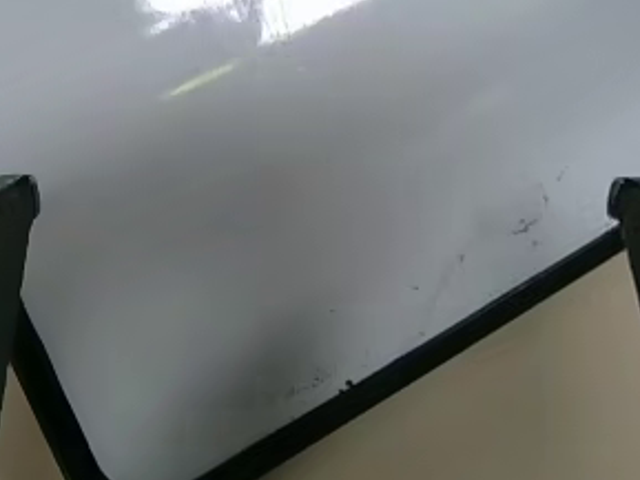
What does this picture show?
A shiny greyish-white surface with a black border and some dark smudges, set against a beige background, with dark gripper fingers at the left and right edges.
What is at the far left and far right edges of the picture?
The gripper's dark fingers
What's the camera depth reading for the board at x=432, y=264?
Estimated at 14.3 cm.
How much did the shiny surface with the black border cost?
I can't tell from the photo.
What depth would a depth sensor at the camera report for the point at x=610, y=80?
About 15.9 cm.
